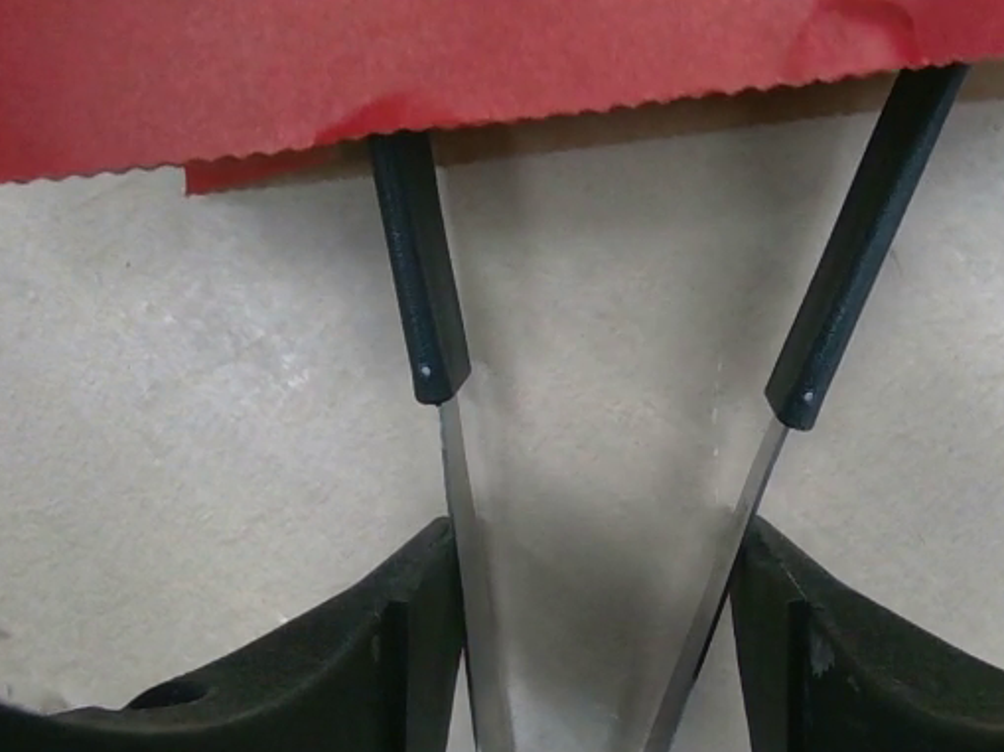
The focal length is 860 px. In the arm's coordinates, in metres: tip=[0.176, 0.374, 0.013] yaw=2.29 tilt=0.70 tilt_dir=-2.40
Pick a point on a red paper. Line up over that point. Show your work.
Red paper: at (95, 66)
Where the gripper would land: (599, 531)
Error right in the picture ≈ -0.048 m
Error up in the picture ≈ 0.066 m
Picture right, in the arm's axes = (cos(yaw), sin(yaw)) = (cos(2.29), sin(2.29)) = (-0.659, 0.752)
Picture up, in the arm's axes = (-sin(yaw), cos(yaw)) = (-0.752, -0.659)
Move = error right × picture right + error up × picture up = -0.048 × (-0.659, 0.752) + 0.066 × (-0.752, -0.659) = (-0.018, -0.080) m
Goal = tip + move = (0.176, 0.374) + (-0.018, -0.080) = (0.158, 0.294) m
Length of the move = √((-0.018)² + (-0.080)²) = 0.082 m
Already lined up (within 0.02 m)? 0.082 ≥ 0.02, so no
